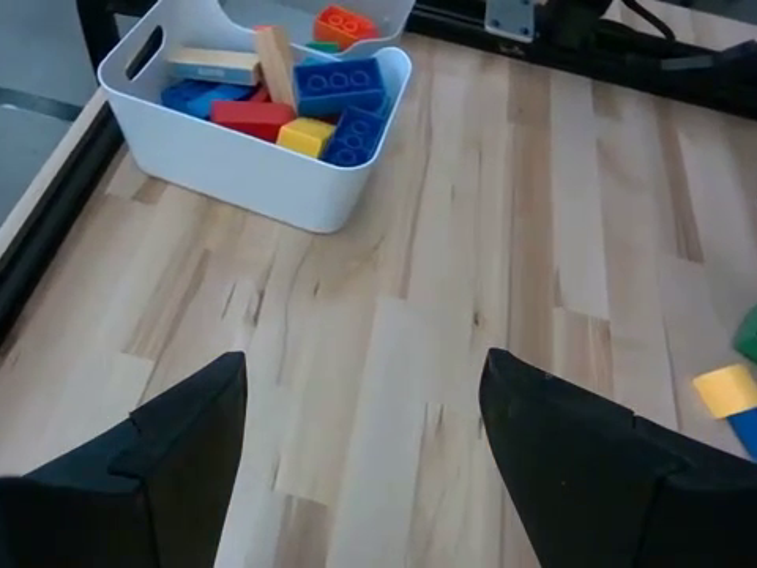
Would a person facing the camera see the yellow block at x=730, y=393 to the right of the blue brick at x=338, y=85?
Answer: No.
If the blue brick at x=338, y=85 were moved halfway toward the yellow block at x=730, y=393, would it then be right of the yellow block at x=730, y=393 in the camera's view?
Answer: No.
